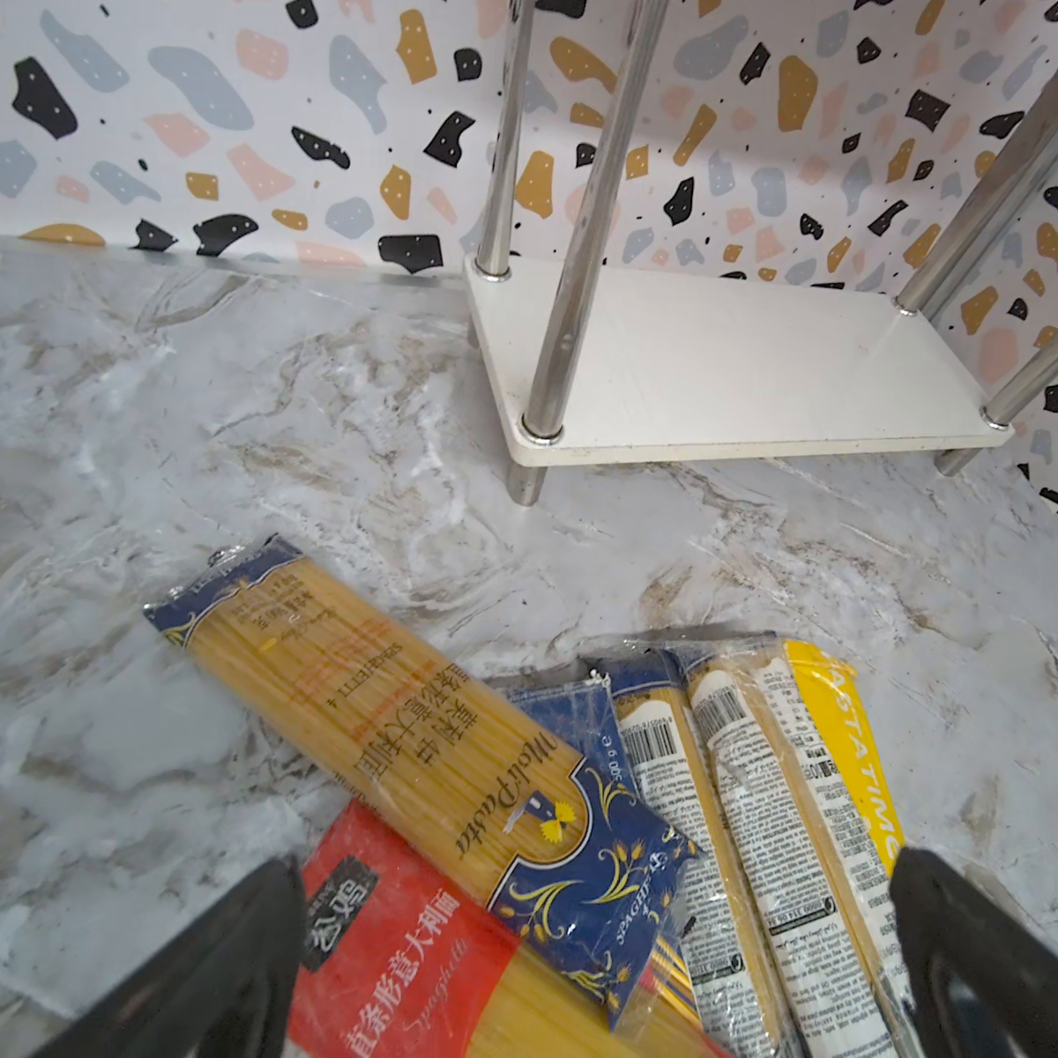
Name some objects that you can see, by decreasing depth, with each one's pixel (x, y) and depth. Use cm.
- blue spaghetti package: [583, 714], 32.6 cm
- yellow pasta package: [801, 855], 29.7 cm
- yellow pasta package: [561, 850], 26.3 cm

